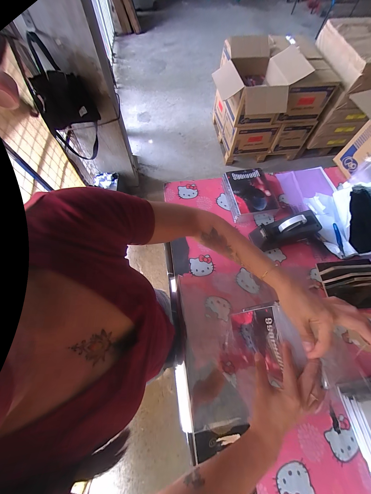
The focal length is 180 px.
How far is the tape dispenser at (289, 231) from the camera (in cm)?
61.4
